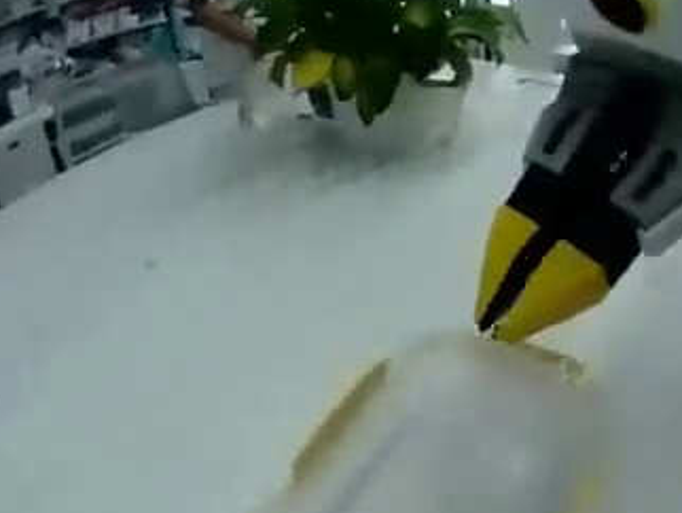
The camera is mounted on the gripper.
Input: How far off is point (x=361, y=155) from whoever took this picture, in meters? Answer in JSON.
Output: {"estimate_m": 0.656}
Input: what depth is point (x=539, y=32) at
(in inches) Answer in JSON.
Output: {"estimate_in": 175.1}
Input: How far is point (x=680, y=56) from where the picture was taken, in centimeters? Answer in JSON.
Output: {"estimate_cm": 11.0}
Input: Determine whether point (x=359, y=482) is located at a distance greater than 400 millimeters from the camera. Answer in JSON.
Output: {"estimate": false}
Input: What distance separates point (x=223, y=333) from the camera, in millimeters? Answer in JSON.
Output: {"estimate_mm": 339}
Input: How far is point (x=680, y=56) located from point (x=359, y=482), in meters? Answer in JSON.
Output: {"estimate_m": 0.252}
